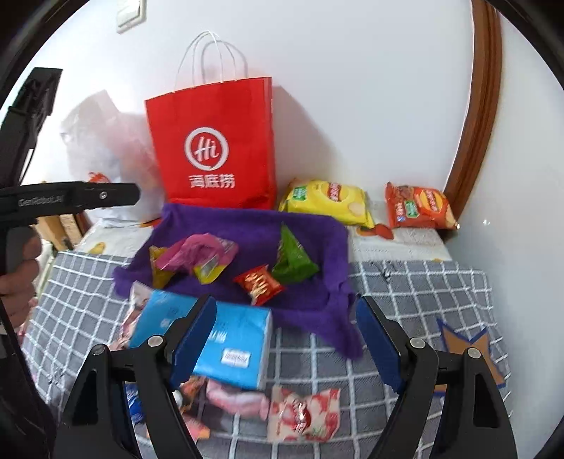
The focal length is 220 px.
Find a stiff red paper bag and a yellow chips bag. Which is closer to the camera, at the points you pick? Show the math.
Stiff red paper bag: at (212, 132), depth ≈ 31.8 cm
Yellow chips bag: at (343, 203), depth ≈ 42.4 cm
Comparison: 31.8 < 42.4
Answer: stiff red paper bag
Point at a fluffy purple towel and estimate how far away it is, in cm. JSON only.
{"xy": [316, 305], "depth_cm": 28.3}
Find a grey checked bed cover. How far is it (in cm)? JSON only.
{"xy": [455, 287], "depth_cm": 29.9}
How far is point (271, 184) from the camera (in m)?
0.406
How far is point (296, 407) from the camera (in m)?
0.174
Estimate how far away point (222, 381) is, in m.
0.172
